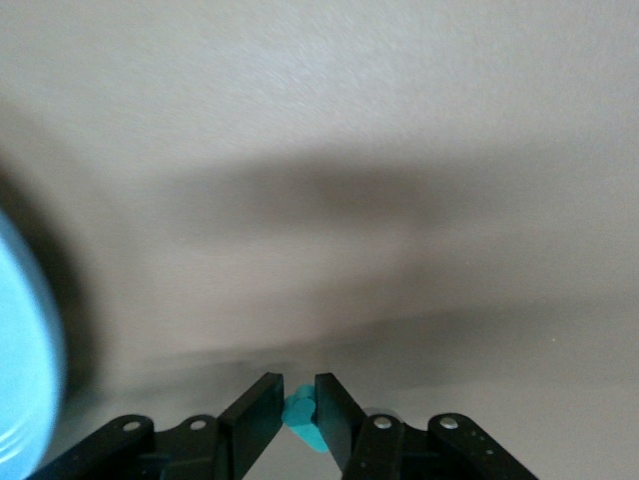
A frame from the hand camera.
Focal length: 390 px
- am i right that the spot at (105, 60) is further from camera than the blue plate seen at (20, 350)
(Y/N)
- N
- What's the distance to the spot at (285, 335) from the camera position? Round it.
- about 16 cm
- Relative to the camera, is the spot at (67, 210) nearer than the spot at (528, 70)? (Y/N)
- N
